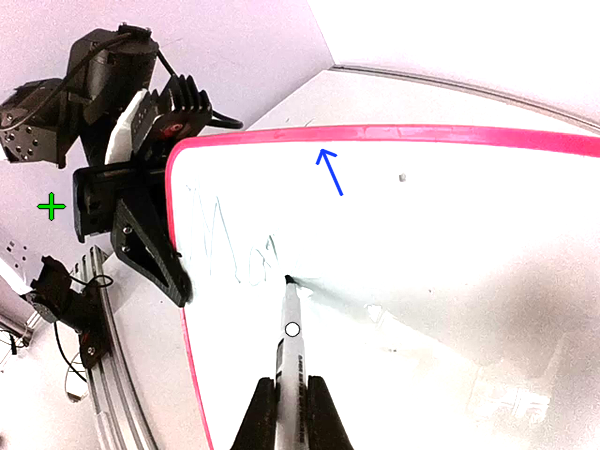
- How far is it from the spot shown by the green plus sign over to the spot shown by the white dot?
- 665 mm
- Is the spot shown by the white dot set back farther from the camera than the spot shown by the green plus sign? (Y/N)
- N
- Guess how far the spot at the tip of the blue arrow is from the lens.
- 115 mm
